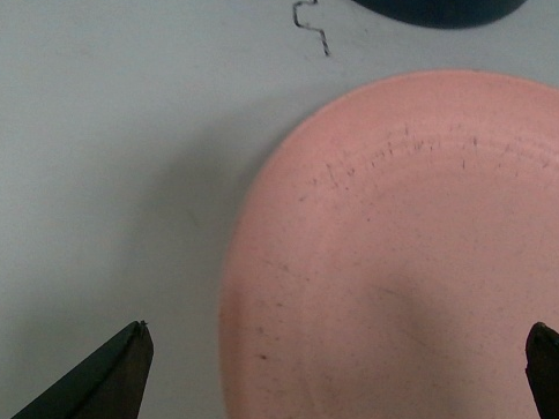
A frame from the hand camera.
With the gripper as reference, the pink plate located at (447, 210) sits to the right.
